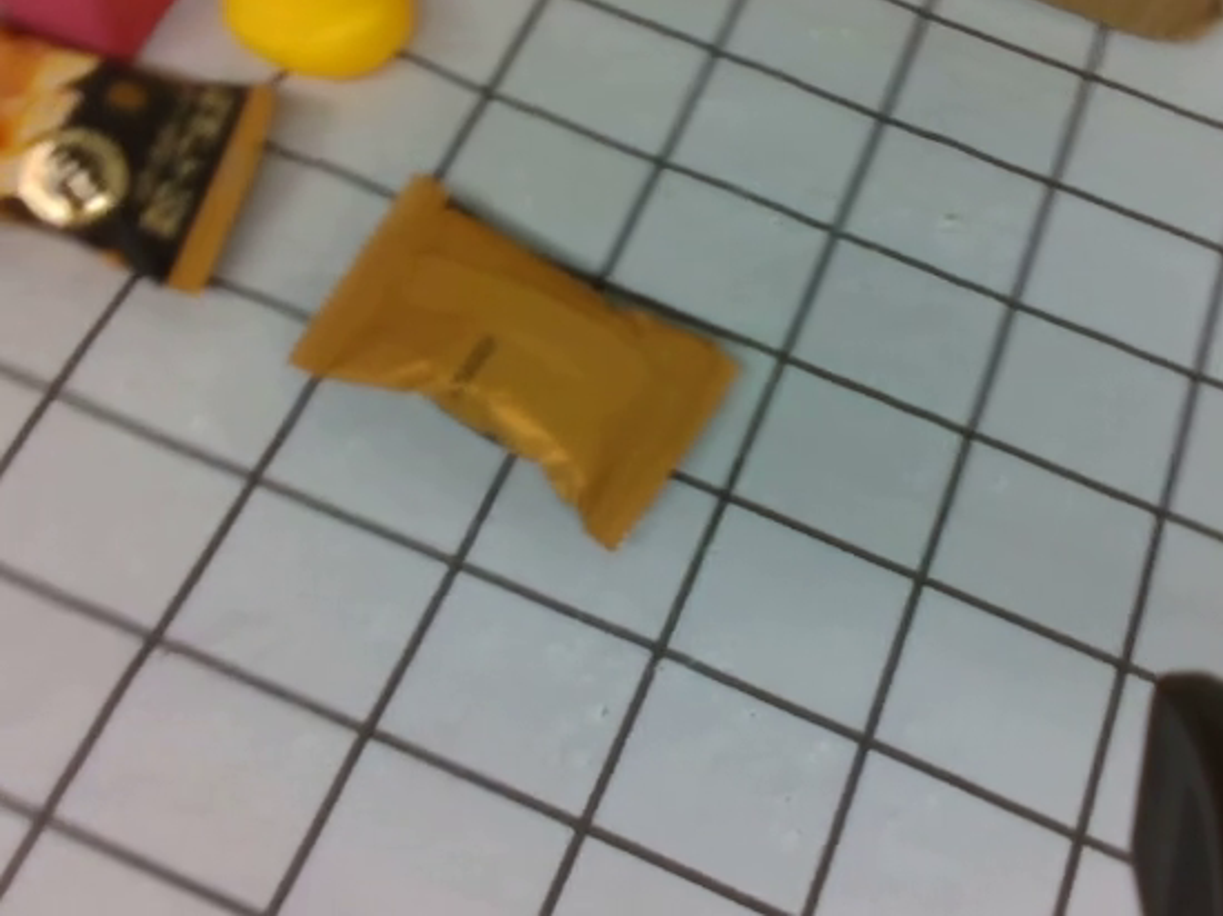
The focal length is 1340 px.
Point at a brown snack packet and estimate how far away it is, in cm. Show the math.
Location: (448, 314)
Opposite edges: (353, 266), (680, 457)
Span in the image = sqrt((680 - 353)^2 + (457 - 266)^2) = 379 px
Actual span: about 8.7 cm
Distance = focal length * actual span / span in the image = 1340 * 8.7 / 379 = 30.8 cm
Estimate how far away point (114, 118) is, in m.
0.31
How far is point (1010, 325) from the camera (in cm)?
34.0
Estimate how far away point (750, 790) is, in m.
0.28
